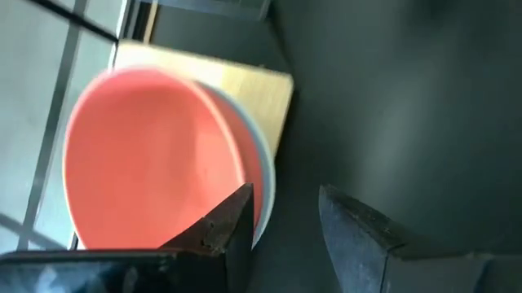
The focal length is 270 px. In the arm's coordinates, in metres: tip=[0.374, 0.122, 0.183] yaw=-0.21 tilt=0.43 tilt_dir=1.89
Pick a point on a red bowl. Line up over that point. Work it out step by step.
Red bowl: at (151, 155)
Where the gripper would land: (312, 169)
Offset right in the picture ≈ -0.128 m
Offset up in the picture ≈ 0.017 m
Picture right, in the arm's axes = (cos(yaw), sin(yaw)) = (cos(-0.21), sin(-0.21)) = (0.978, -0.208)
Picture up, in the arm's axes = (-sin(yaw), cos(yaw)) = (0.208, 0.978)
Move = offset right × picture right + offset up × picture up = -0.128 × (0.978, -0.208) + 0.017 × (0.208, 0.978) = (-0.122, 0.043) m
Target = tip + move = (0.374, 0.122) + (-0.122, 0.043) = (0.252, 0.165) m
Length of the move = √((-0.122)² + 0.043²) = 0.129 m
Lined up already (within 0.02 m)? 0.129 ≥ 0.02, so no
